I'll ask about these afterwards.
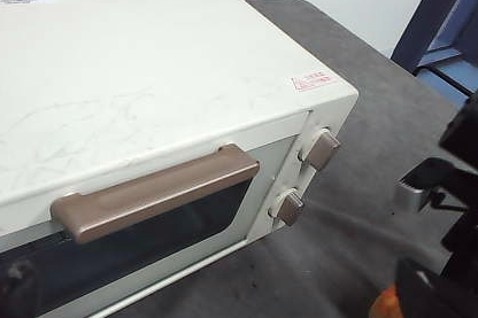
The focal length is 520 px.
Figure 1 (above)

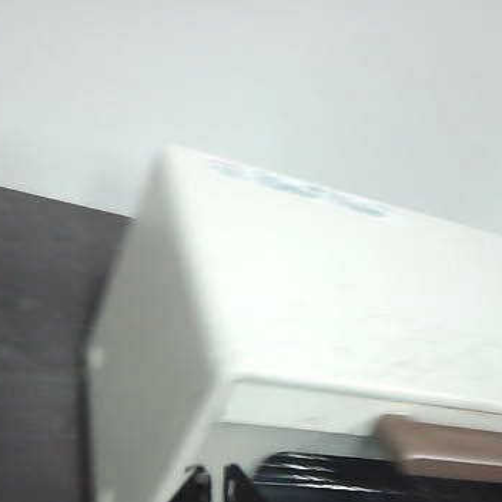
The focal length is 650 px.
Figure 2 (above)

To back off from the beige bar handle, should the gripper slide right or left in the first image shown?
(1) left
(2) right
(2) right
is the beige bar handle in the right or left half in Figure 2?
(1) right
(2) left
(1) right
